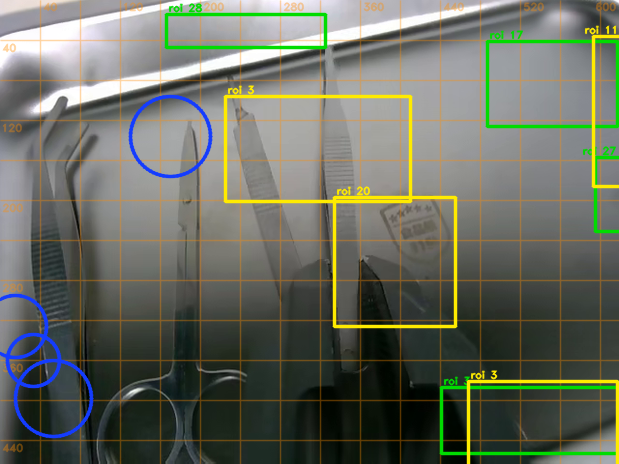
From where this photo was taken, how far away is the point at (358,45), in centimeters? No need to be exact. 15 cm.
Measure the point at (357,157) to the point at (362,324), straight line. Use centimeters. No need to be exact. 6 cm.
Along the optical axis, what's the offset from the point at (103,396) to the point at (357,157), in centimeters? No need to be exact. 3 cm.
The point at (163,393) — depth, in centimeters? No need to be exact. 9 cm.
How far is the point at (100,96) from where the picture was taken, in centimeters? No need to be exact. 14 cm.
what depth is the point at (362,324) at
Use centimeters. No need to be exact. 9 cm.
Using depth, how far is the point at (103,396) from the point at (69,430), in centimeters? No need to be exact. 1 cm.
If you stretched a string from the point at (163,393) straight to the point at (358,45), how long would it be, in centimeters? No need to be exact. 14 cm.
